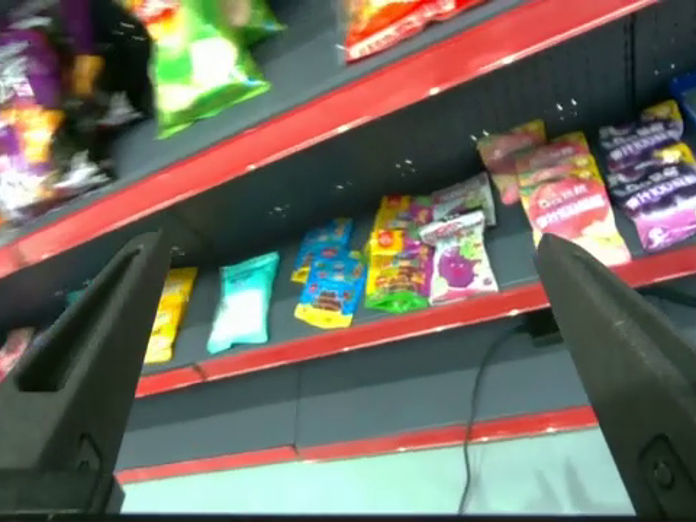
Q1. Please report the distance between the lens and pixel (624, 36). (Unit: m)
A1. Roughly 0.738m

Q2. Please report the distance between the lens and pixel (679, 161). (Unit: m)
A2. Roughly 0.714m

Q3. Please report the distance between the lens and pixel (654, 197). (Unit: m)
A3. Roughly 0.697m

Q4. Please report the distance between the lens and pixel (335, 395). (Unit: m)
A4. Roughly 1.172m

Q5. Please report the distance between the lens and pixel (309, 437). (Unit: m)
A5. Roughly 1.139m

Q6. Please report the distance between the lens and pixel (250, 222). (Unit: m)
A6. Roughly 1.003m

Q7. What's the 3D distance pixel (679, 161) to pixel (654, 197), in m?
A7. Roughly 0.071m

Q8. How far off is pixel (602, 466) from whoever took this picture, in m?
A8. Roughly 0.935m

